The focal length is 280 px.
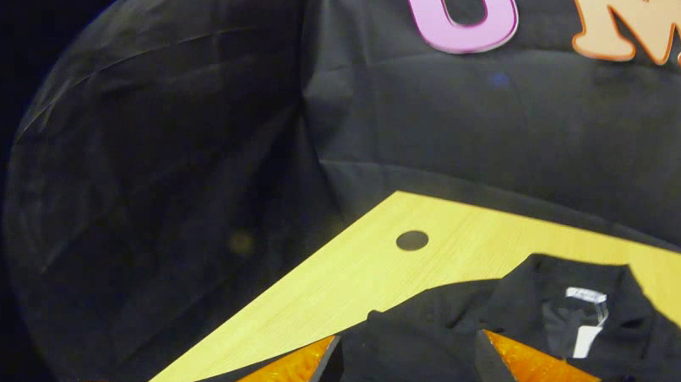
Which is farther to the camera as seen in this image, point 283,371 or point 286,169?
point 286,169

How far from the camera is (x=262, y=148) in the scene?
834mm

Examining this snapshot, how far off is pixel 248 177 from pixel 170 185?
24.8 cm

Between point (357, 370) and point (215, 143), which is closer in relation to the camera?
point (357, 370)

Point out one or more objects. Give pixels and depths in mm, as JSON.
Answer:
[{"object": "garment", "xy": [541, 320], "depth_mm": 190}]

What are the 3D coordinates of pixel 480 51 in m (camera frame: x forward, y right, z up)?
(0.468, 0.260, 0.353)

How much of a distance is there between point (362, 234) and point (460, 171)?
12.86 inches

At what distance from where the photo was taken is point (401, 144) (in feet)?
2.389

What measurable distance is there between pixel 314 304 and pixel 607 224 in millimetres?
550

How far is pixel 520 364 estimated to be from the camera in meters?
0.075

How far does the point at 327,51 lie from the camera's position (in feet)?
2.545

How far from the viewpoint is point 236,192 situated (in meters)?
0.797

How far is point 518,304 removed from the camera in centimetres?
21.8

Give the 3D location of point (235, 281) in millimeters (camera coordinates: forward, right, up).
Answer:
(792, -344, -297)

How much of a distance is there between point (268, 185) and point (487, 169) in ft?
2.056

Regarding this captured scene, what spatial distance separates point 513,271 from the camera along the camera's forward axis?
0.268 metres

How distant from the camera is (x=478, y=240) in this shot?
0.360 meters
